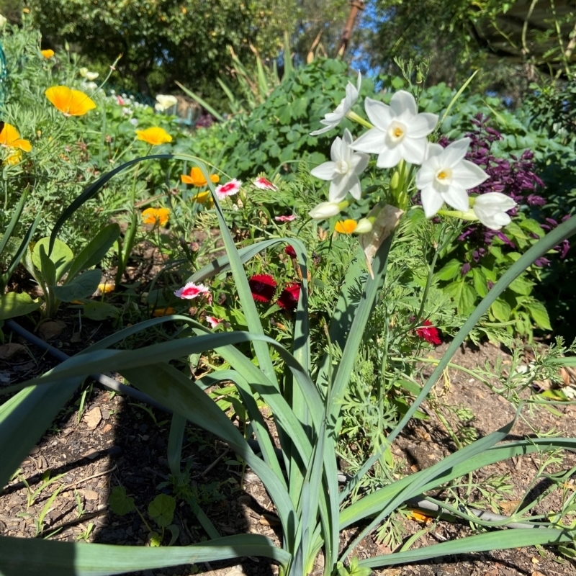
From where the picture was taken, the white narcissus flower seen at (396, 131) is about 40 centimetres away.
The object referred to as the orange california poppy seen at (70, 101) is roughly 5 centimetres long.
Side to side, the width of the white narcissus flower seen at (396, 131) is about 4 centimetres.
